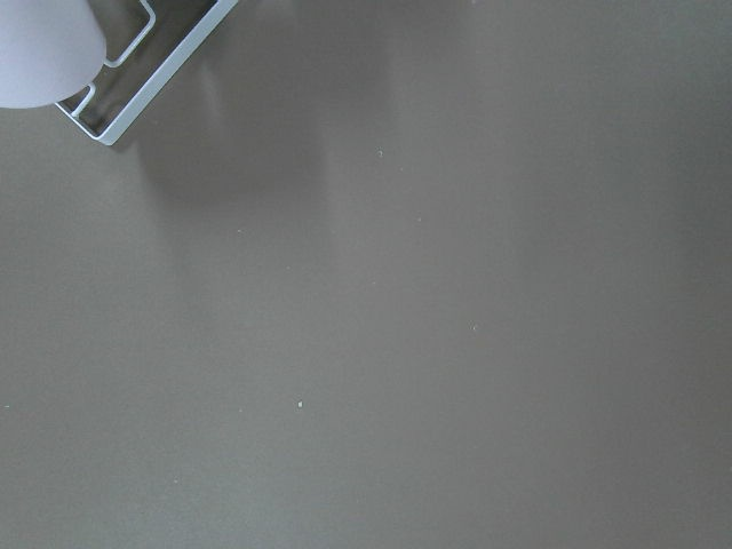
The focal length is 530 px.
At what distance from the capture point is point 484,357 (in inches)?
12.72

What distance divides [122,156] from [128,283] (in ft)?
0.275

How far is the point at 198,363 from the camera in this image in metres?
0.340

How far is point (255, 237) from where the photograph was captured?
1.113 ft

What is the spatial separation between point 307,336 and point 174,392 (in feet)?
0.307

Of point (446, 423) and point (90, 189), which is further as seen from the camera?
point (90, 189)

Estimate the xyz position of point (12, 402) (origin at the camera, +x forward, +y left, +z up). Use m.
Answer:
(0.351, 0.235, -0.083)

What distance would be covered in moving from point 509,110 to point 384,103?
0.253 feet

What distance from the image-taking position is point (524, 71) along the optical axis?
12.87 inches

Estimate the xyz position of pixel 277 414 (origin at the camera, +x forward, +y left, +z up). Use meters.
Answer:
(0.334, 0.056, -0.086)

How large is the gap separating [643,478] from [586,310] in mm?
104

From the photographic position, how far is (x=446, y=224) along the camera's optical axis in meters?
0.328

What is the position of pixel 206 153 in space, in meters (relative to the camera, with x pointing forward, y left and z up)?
(0.344, 0.103, 0.080)

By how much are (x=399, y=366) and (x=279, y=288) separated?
0.294 ft

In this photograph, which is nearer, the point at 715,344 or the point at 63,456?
the point at 715,344

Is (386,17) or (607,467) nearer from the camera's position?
(607,467)

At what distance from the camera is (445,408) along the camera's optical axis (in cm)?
32.4

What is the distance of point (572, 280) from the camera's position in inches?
12.59

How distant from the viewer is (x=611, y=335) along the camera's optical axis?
317 mm

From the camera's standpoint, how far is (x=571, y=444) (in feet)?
1.039

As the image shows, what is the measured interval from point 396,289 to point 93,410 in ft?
0.695
